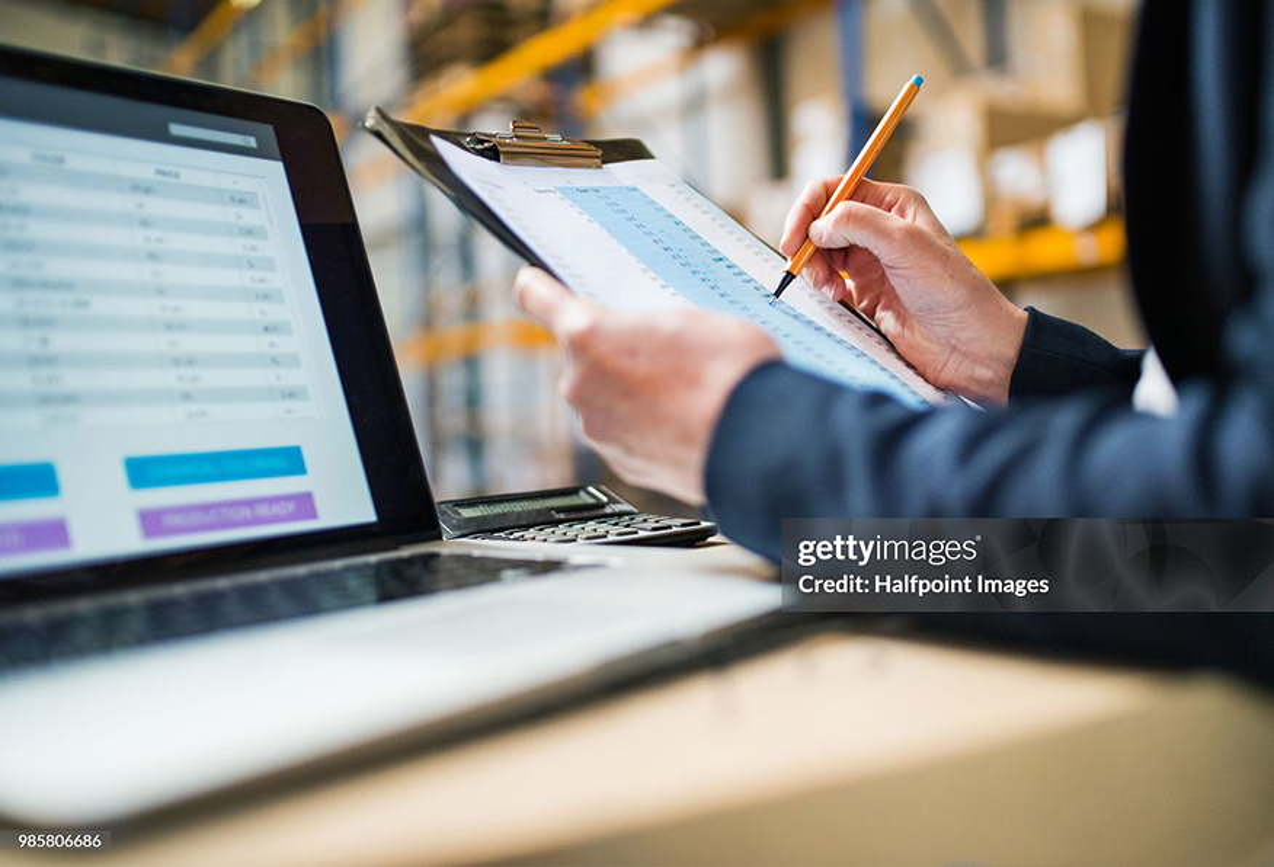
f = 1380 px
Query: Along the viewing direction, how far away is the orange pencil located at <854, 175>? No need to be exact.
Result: 0.68m
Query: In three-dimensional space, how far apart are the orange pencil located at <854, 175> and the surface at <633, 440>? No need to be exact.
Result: 0.26m
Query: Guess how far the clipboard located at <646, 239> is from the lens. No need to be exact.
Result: 0.60m
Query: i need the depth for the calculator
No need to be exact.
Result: 0.66m
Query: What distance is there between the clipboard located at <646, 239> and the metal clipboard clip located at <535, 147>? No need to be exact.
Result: 0.07m
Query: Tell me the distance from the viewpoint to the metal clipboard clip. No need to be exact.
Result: 0.62m
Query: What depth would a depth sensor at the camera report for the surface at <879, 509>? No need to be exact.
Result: 0.44m
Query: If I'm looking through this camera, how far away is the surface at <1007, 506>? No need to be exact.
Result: 0.43m
